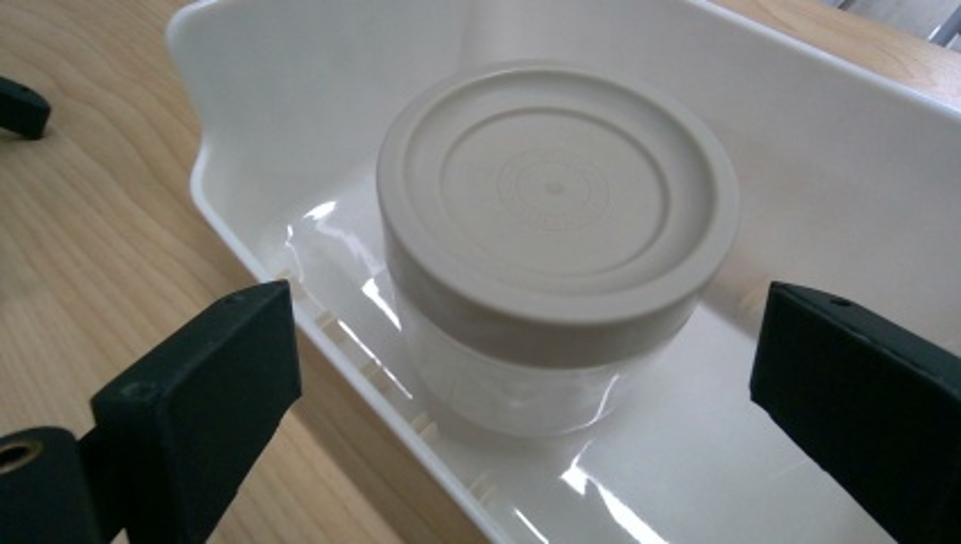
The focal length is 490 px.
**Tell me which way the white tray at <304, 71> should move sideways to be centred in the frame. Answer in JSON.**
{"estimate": "right"}

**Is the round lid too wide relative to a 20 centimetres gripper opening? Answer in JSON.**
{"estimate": false}

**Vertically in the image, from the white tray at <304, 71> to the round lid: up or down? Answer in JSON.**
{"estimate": "down"}

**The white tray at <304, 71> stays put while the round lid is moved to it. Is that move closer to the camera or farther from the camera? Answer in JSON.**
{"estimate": "farther"}

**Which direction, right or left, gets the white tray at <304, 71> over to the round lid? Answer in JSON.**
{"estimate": "right"}

